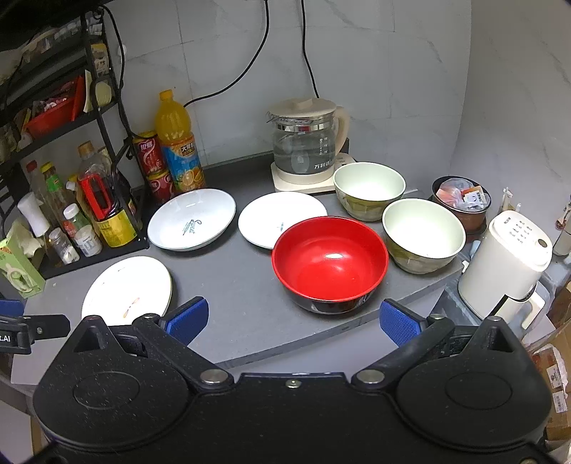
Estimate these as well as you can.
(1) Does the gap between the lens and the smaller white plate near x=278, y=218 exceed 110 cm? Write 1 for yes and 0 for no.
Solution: 0
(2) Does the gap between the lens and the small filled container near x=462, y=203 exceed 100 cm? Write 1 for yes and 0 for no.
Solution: 0
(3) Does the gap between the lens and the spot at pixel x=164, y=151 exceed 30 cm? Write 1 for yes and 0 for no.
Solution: 1
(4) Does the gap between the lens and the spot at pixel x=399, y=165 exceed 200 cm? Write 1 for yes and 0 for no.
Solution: 0
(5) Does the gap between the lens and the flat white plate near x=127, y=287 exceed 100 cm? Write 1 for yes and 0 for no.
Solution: 0
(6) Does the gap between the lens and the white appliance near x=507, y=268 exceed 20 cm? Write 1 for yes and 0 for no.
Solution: 1
